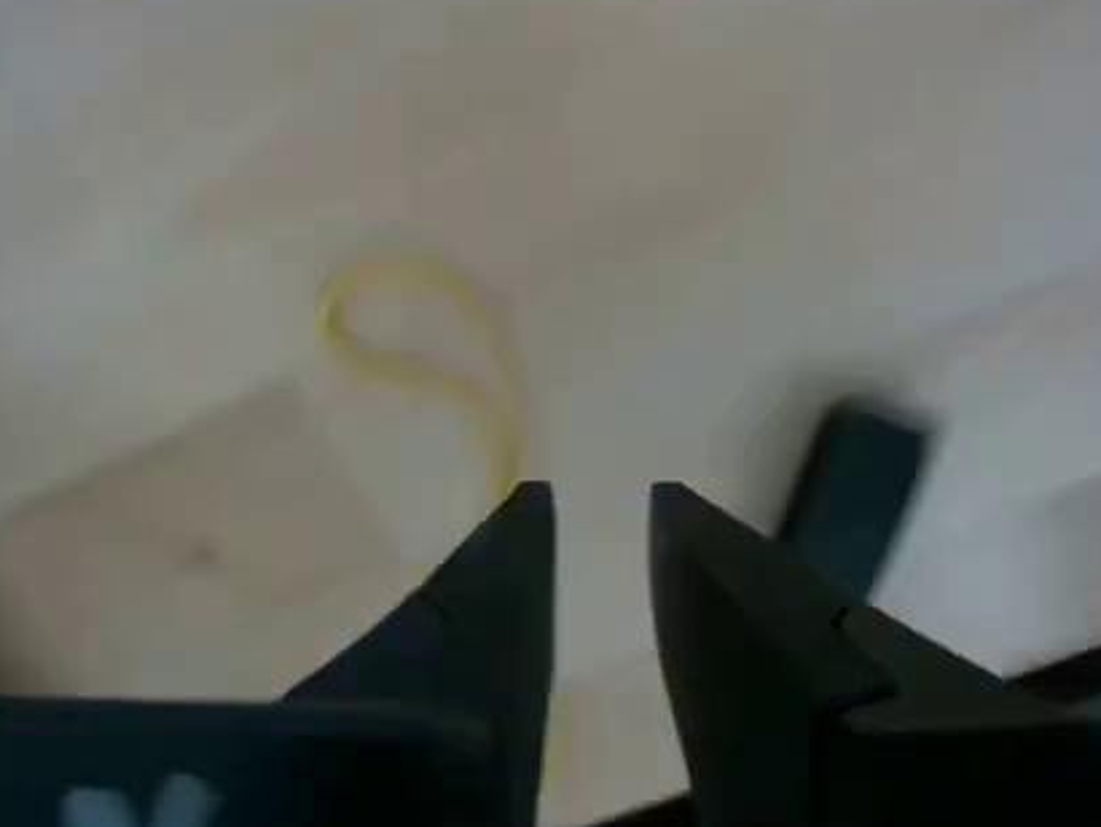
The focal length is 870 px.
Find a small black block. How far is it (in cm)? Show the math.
Position in the image: (855, 492)
Edge pixels: (799, 473), (906, 517)
Size in pixels = √((906 − 799)² + (517 − 473)²) = 116 px
True size ≈ 2.3 cm
Distance = focal length × true size ÷ size in pixels = 870 × 2.3 ÷ 116 = 17.2 cm
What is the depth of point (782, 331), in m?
0.170
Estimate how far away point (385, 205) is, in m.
0.161
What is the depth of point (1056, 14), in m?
0.148
